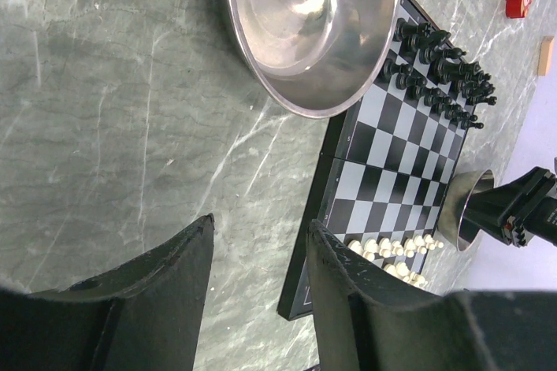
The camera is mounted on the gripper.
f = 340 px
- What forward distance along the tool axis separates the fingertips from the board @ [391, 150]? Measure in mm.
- 147mm forward.
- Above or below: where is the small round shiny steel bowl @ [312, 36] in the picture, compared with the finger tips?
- In the picture, the small round shiny steel bowl @ [312, 36] is above the finger tips.
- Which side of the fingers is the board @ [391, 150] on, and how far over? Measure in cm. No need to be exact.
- That's 12cm right.
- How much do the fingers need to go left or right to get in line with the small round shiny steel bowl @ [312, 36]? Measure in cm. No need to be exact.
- Should be 3cm right.
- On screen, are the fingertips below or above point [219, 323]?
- In the picture, the fingertips are above point [219, 323].
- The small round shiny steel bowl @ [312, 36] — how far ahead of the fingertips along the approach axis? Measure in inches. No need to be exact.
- About 6in.
